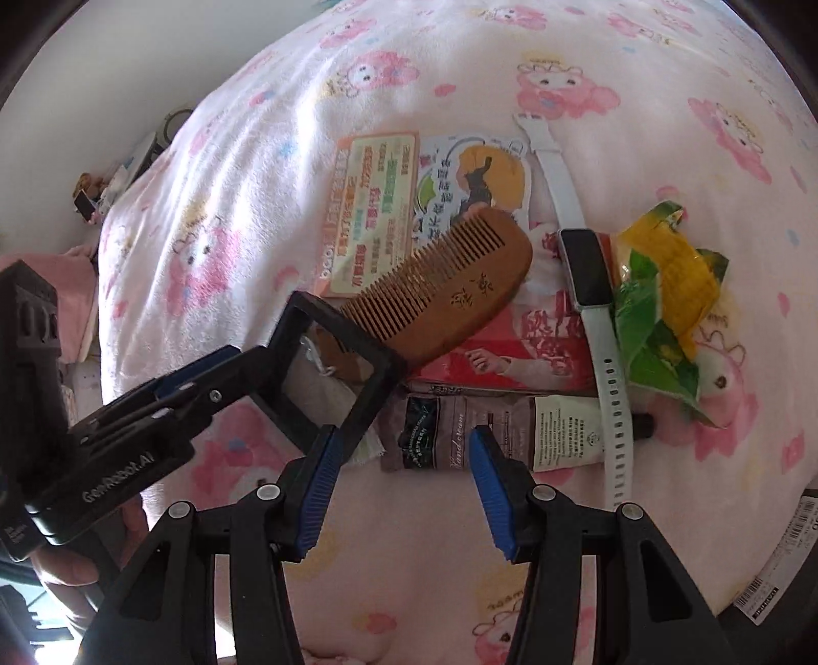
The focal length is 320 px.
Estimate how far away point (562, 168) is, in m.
0.141
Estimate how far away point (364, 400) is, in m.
0.141
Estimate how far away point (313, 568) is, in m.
0.142
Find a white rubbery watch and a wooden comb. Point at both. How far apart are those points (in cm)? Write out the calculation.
White rubbery watch: pixel (581, 250), depth ≈ 13.5 cm
Wooden comb: pixel (433, 301), depth ≈ 15.1 cm
Offset in the image plane ≈ 7.9 cm
Depth offset = 15.1 - 13.5 = 1.6 cm
Total distance = √(offset in the image plane² + depth offset²) = √(7.9² + 1.6²) = 8.1 cm
